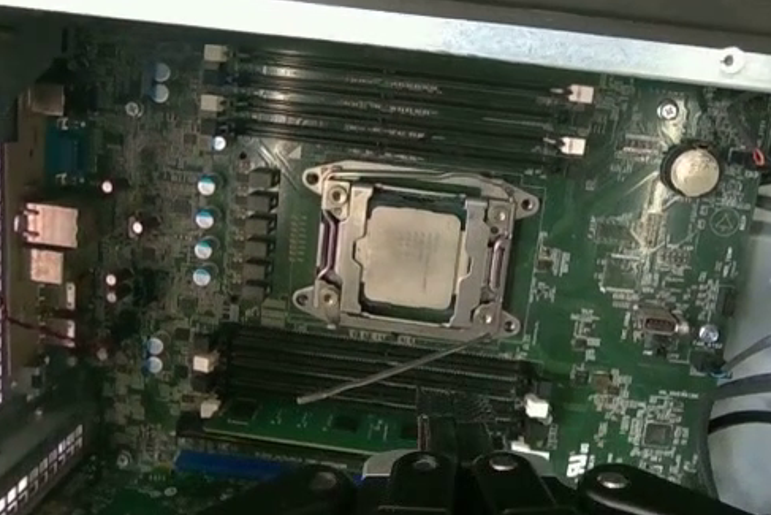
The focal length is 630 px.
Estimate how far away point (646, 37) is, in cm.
11.6
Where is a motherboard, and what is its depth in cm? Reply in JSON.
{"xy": [319, 214], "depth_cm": 28.2}
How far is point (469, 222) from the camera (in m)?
0.270
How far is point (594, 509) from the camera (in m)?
0.107
